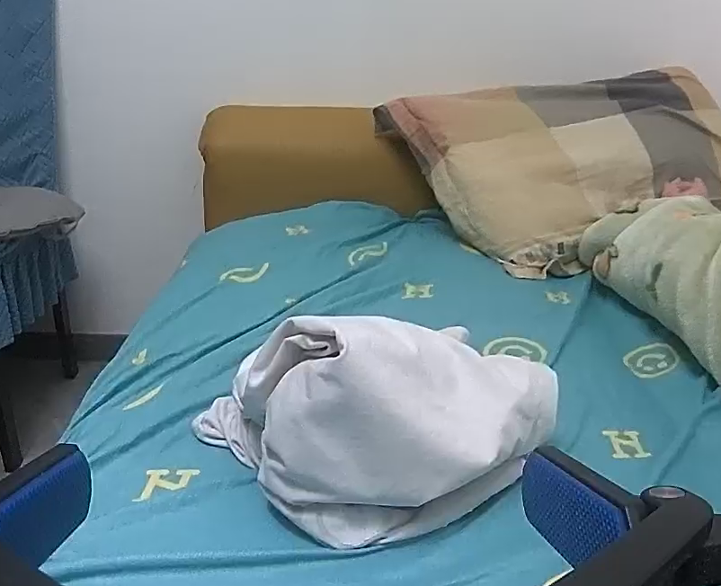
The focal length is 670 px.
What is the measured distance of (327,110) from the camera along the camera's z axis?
48.24 inches

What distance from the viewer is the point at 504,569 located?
40.9 cm

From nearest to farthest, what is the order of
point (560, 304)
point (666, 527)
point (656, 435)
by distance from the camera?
1. point (666, 527)
2. point (656, 435)
3. point (560, 304)

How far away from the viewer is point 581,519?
0.113m

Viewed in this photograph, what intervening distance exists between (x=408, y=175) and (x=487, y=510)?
80.4 cm

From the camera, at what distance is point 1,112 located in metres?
1.198

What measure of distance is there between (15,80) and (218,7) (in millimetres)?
442

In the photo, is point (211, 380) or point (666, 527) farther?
point (211, 380)

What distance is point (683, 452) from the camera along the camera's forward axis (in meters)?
0.552

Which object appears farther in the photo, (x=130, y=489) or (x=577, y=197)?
(x=577, y=197)

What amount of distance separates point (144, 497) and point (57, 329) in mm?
1055

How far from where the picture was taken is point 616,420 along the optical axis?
1.950 feet

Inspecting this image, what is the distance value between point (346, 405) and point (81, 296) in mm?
1211

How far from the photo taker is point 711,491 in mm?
497

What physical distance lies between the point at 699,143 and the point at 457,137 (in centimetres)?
48.0

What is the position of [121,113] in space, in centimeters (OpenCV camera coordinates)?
(-48.5, -36.9, 127.7)

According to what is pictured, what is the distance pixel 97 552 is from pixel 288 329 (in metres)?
0.201

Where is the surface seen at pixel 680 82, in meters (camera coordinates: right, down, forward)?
(0.639, -0.411, 1.170)

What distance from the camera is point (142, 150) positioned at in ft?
4.281

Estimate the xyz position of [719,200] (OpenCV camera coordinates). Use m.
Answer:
(0.659, -0.166, 1.090)

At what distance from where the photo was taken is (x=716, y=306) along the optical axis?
64.8cm

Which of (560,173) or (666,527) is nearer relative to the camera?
(666,527)

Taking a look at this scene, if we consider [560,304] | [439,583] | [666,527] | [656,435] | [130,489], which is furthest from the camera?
[560,304]
